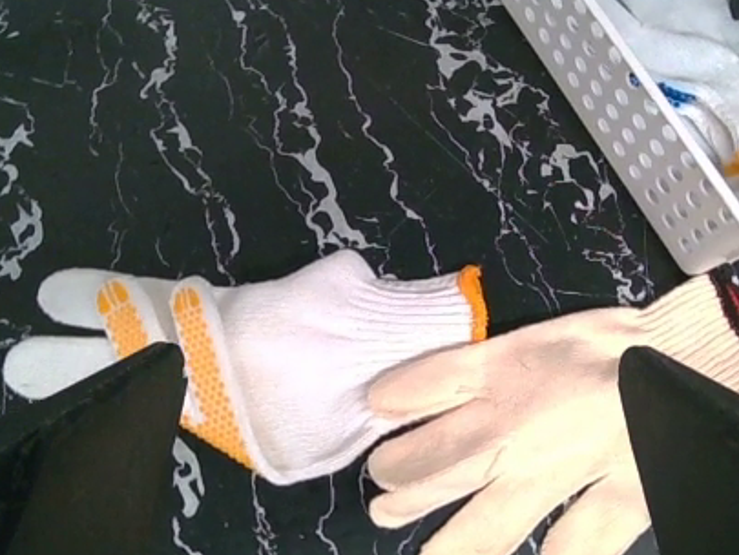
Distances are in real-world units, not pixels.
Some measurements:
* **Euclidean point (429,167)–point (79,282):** 0.19 meters.
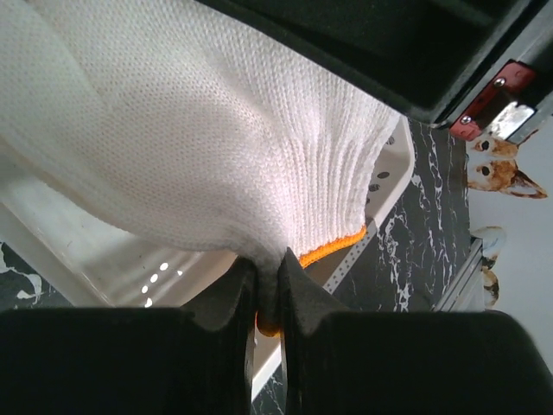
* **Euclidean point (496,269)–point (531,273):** 0.06 meters.
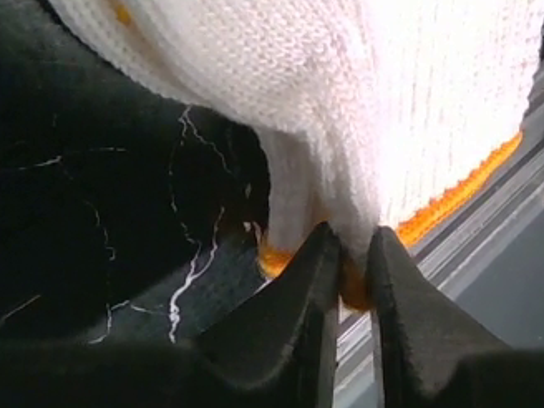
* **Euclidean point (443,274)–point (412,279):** 0.15 meters.
